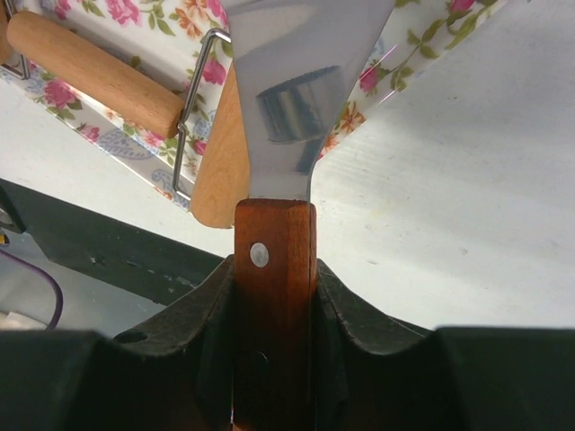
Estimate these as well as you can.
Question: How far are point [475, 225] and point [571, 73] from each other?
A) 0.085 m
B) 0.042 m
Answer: A

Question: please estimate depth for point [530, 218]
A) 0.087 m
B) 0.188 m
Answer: B

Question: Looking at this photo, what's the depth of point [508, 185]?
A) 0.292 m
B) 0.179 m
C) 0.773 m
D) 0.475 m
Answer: B

